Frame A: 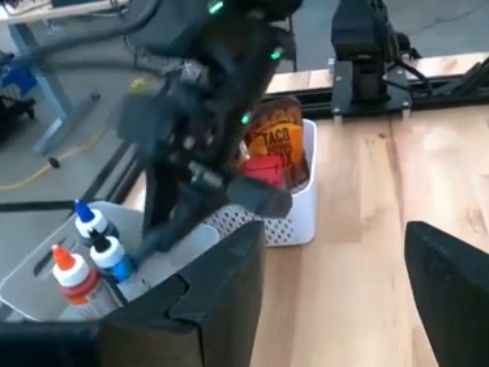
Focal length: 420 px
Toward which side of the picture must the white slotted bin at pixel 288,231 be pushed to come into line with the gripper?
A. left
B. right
B
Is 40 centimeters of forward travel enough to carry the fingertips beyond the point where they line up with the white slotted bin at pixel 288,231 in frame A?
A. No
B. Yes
B
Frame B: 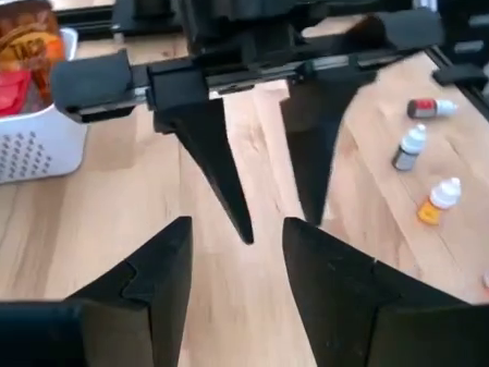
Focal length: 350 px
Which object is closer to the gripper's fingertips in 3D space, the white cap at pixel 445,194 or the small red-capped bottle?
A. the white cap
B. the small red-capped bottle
A
